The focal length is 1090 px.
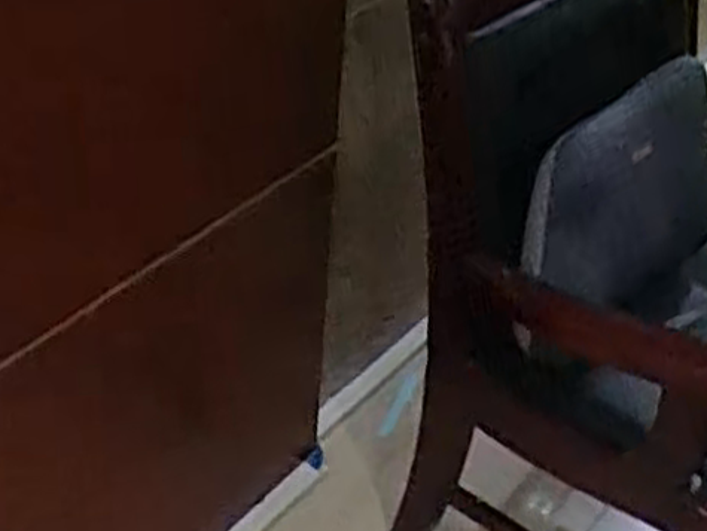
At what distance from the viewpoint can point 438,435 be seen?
5.896ft

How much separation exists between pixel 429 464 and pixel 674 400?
0.58 meters

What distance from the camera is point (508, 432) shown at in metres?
1.67

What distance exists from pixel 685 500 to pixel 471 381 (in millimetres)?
402

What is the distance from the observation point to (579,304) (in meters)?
1.47

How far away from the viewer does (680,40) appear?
5.488 ft

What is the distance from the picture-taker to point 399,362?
7.685 feet

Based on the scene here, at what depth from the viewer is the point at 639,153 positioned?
4.735 ft

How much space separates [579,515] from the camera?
206.2 centimetres

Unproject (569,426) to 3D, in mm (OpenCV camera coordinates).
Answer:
(297, 225, 1522)

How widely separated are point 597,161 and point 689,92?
17.8cm

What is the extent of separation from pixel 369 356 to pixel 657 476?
43.32 inches

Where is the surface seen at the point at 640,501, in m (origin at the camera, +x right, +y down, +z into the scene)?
(0.377, 0.314, 1.444)

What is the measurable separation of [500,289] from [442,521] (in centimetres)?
61.8

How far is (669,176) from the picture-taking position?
148.4cm

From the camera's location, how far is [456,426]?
1.76 metres

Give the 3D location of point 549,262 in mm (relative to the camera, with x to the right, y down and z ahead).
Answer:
(255, -1, 1452)
